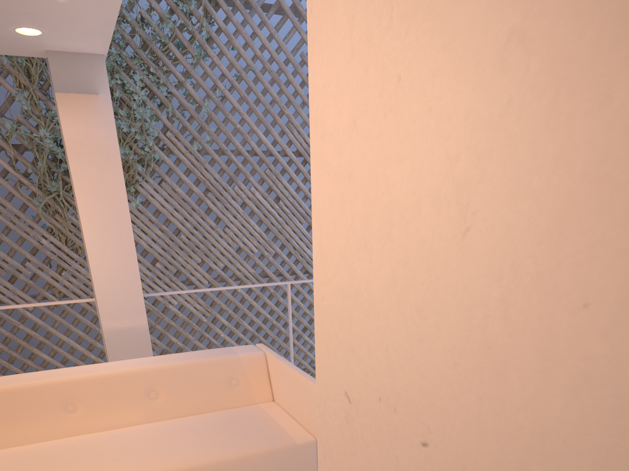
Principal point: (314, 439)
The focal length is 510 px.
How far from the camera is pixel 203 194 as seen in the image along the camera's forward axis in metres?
3.19

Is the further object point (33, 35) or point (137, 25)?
point (137, 25)

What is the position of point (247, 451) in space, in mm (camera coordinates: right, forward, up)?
(-168, 1272, -33)

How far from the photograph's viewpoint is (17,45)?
1337mm

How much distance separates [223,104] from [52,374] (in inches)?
100

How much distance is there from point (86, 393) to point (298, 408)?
586 mm

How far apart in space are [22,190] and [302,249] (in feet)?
7.27

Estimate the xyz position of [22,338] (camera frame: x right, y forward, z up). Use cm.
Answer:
(-245, 424, 84)

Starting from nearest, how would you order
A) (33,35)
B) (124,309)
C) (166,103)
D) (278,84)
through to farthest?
(33,35)
(124,309)
(166,103)
(278,84)

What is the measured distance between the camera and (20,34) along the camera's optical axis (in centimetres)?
126

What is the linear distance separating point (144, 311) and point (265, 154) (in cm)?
219

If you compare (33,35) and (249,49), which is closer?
(33,35)

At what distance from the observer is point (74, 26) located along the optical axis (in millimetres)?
1206

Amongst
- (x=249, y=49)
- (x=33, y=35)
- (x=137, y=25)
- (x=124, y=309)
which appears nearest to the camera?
(x=33, y=35)

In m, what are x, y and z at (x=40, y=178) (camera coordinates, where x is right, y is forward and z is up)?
(-1.49, 2.74, 1.41)

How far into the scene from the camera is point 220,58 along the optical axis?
3.02m

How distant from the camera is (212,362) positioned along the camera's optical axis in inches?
59.9

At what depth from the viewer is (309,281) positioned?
2044 mm

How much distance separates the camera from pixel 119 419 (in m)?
1.43

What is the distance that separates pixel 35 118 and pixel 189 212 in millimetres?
900

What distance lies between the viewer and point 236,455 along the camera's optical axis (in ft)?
4.13

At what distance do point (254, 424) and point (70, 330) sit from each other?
2.27 m

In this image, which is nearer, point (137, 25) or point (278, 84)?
point (137, 25)
